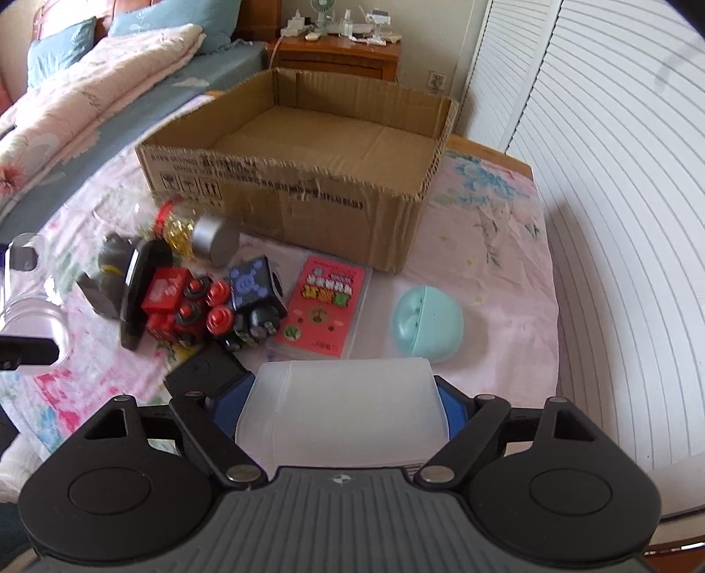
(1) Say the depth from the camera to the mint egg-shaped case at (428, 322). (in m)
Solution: 0.215 metres
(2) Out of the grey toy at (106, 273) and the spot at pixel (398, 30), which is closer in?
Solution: the grey toy at (106, 273)
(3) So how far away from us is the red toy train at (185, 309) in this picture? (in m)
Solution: 0.196 metres
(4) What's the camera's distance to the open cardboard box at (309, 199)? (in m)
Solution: 0.218 metres
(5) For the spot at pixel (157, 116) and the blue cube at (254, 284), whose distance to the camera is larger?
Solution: the spot at pixel (157, 116)
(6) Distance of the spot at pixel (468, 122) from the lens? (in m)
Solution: 1.132 metres
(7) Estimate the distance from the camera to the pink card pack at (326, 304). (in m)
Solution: 0.231 metres
